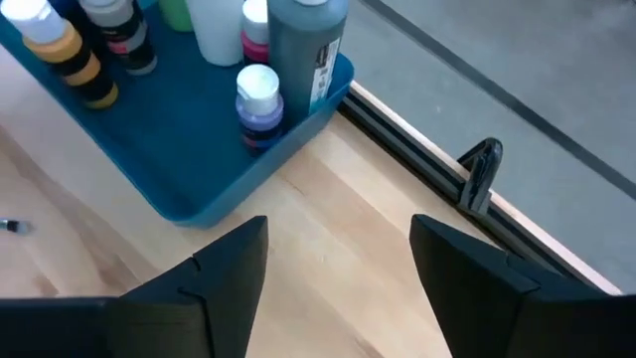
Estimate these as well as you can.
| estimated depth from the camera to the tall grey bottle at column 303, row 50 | 7.8 inches |
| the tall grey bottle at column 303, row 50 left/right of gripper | Left |
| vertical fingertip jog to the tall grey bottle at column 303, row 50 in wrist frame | Up by 2.3 inches |
